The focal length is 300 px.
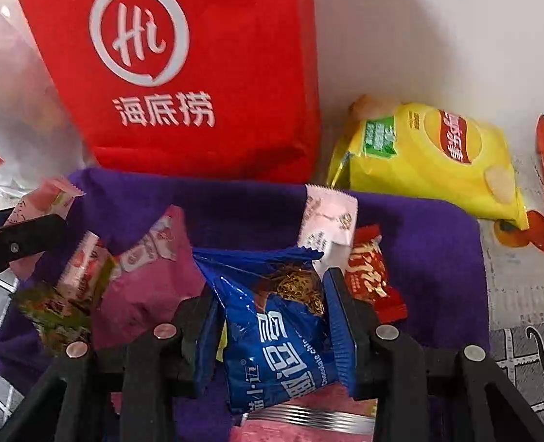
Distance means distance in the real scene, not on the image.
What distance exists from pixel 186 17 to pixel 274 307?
166 mm

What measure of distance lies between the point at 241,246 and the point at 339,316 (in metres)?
0.140

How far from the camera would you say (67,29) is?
154mm

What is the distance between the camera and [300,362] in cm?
9.3

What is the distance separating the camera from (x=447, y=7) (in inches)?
7.37

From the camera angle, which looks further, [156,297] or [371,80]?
[371,80]

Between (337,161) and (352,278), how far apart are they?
100 mm

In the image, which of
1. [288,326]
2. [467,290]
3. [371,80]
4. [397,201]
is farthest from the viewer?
[371,80]

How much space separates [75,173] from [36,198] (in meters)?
0.136

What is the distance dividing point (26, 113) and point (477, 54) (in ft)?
1.534

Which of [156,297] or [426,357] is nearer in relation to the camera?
[426,357]

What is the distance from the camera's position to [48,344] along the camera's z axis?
5.87 inches

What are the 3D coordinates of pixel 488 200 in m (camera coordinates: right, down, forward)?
(0.179, -0.014, 0.200)

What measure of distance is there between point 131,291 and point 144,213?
4.64 inches

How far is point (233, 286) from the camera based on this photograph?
10.0cm

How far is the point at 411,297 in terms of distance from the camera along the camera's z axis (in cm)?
17.9

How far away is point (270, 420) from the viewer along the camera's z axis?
11.3 cm

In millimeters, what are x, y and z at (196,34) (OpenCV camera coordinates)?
(-47, -113, 153)

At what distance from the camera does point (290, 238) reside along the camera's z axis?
219 mm

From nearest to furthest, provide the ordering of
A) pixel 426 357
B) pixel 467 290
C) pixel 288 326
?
pixel 426 357, pixel 288 326, pixel 467 290

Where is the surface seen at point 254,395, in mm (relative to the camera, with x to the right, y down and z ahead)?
(-6, 60, 90)

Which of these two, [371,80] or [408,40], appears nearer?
[408,40]

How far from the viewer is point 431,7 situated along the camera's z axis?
19.3cm
